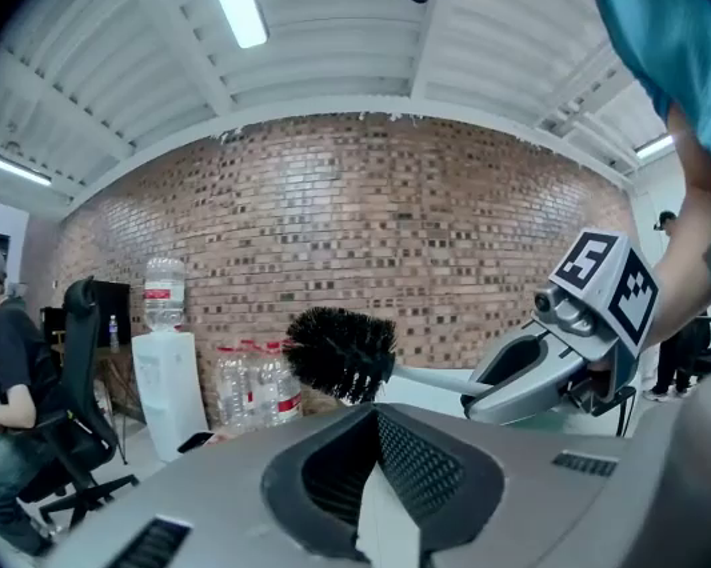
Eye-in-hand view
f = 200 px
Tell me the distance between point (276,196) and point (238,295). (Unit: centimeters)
~70.7 centimeters
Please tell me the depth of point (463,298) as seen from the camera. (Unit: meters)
~1.209 meters
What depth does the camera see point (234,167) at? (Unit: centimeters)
~132.2 centimeters
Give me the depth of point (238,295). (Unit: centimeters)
~122.9 centimeters
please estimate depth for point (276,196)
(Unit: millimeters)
~1290 millimeters
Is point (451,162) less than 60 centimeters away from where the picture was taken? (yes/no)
no
